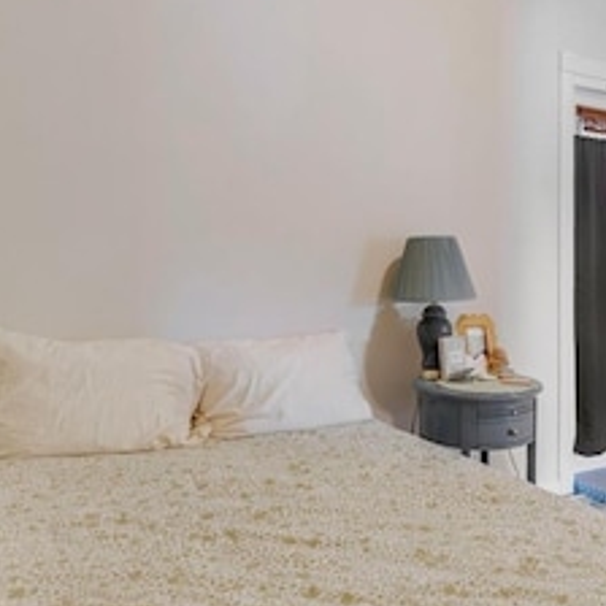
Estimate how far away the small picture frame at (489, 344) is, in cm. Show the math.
Edge pixels: (463, 313), (508, 371)
True span ≈ 30.7 cm
Apparent span = √((508 − 463)² + (371 − 313)²) = 73 px
Focal length ≈ 670 px
Distance = focal length × true span / apparent span = 670 × 30.7 / 73 = 281.8 cm
